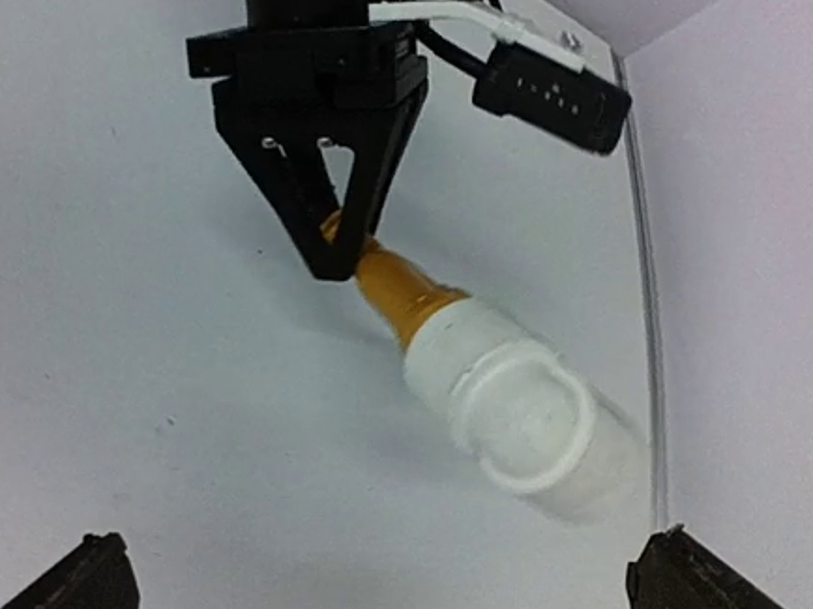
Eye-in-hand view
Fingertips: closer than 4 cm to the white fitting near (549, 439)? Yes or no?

no

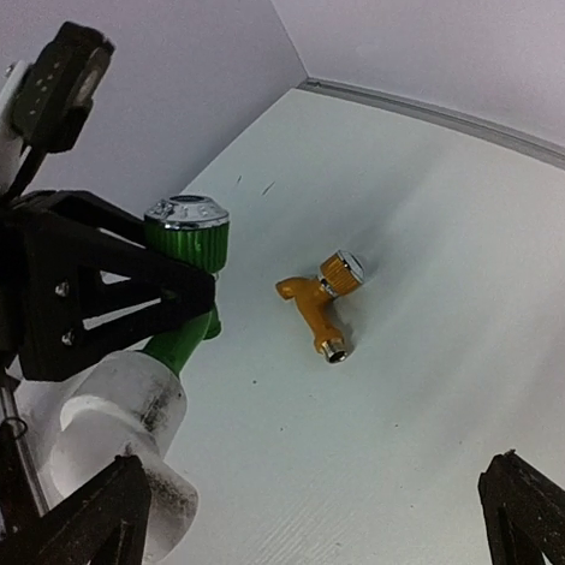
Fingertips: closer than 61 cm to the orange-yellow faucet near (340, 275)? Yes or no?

yes

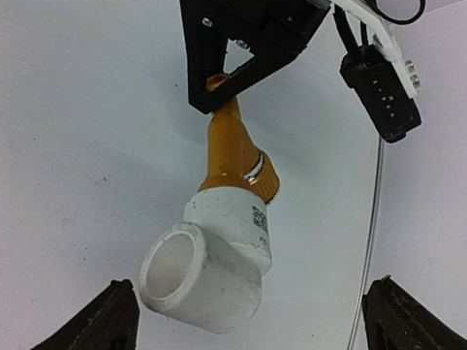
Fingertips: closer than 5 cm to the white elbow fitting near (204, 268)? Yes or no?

yes

